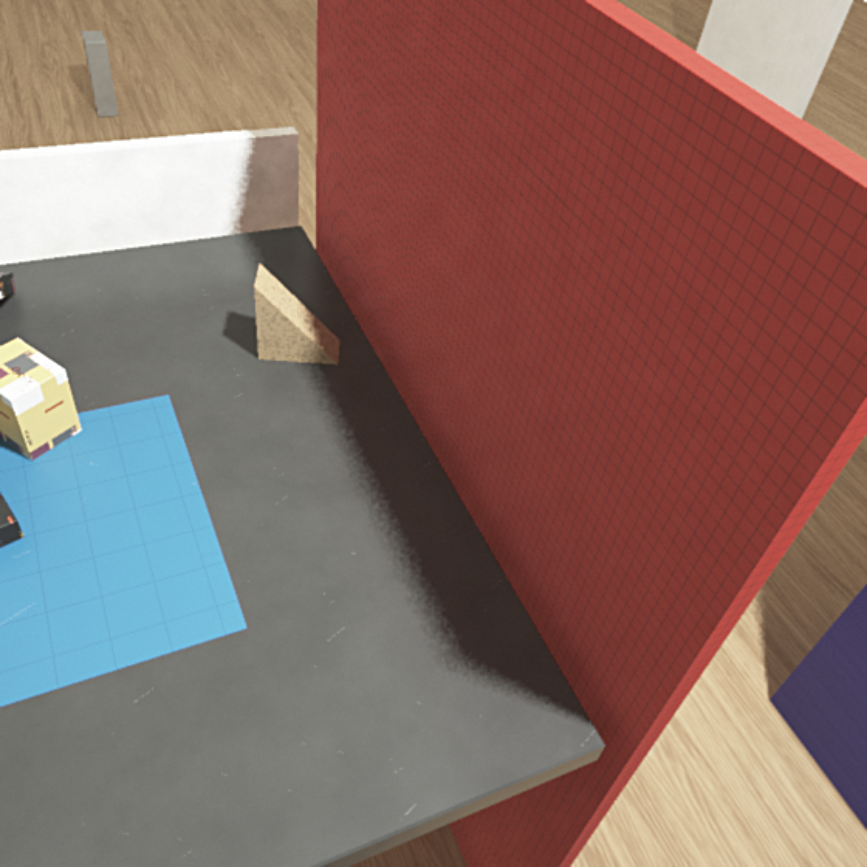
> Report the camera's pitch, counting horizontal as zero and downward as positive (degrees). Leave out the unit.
45
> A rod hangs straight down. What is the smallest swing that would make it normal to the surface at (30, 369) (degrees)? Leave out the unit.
0
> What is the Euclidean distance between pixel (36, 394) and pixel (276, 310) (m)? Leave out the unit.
0.245
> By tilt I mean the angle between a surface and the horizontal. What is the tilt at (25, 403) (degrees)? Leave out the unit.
89
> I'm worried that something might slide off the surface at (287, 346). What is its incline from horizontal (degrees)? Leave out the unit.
90
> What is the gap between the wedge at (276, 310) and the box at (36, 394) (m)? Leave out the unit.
0.198
